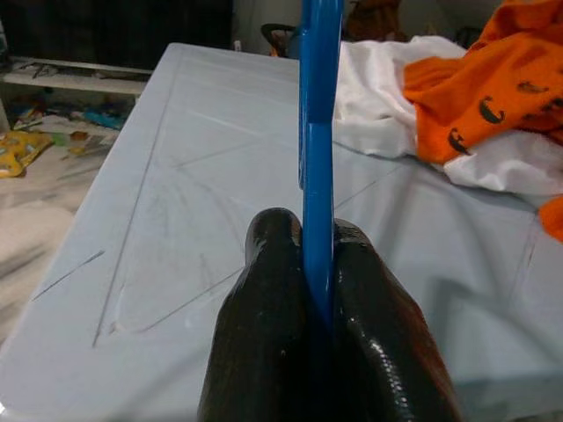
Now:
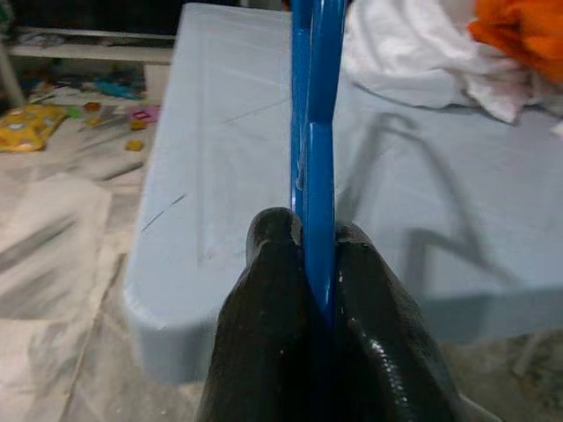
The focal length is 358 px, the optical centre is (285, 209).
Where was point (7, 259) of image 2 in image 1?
out of view
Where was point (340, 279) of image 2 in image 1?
on the gripper
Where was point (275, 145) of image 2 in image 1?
[222, 196]
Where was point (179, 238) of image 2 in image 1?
[78, 307]
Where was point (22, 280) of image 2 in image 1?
out of view
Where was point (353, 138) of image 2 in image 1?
hidden
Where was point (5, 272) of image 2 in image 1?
out of view
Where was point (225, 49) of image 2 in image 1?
[197, 91]
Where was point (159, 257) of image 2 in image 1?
[45, 332]
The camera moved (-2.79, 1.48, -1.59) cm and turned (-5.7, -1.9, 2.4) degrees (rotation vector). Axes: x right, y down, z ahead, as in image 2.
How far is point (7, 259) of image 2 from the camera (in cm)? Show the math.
Match in image 1: out of view, so can't triangulate
Estimated depth ≈ 110.0 cm
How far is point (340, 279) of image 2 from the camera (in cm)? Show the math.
Match in image 1: it moves with the camera, so can't triangulate
Estimated depth ≈ 6.8 cm
